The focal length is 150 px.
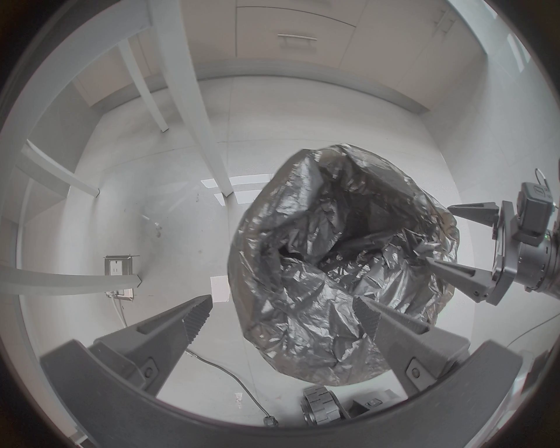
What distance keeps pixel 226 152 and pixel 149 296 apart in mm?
431

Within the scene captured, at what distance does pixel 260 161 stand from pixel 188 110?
274 millimetres

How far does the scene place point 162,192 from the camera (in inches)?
13.42

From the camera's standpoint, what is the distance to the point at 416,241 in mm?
145

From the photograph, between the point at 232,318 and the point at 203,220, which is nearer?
the point at 232,318

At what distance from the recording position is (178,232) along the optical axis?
12.75 inches

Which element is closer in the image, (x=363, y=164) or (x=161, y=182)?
(x=363, y=164)

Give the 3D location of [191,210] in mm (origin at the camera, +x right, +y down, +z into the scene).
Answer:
(-217, -35, 341)

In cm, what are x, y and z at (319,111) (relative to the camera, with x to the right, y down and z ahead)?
(15.7, -44.1, 49.5)

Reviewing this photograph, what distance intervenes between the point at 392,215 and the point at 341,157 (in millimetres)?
98

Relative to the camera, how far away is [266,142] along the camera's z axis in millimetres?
420

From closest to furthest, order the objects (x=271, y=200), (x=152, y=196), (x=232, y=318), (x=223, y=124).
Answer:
(x=271, y=200) → (x=232, y=318) → (x=152, y=196) → (x=223, y=124)

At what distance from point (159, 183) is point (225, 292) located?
0.345 m

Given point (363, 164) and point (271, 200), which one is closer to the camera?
point (271, 200)

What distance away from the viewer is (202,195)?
13.96 inches

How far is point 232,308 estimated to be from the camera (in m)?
0.303

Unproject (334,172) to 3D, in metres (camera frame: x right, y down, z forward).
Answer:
(0.052, -0.049, 0.133)

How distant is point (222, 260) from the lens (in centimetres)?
32.4

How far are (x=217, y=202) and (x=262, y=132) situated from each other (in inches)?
10.45

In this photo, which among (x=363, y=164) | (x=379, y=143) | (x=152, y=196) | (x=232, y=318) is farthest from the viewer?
(x=379, y=143)

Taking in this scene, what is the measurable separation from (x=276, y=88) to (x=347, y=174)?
64.9cm

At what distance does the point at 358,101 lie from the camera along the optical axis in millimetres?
572

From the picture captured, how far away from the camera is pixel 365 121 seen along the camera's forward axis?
527mm
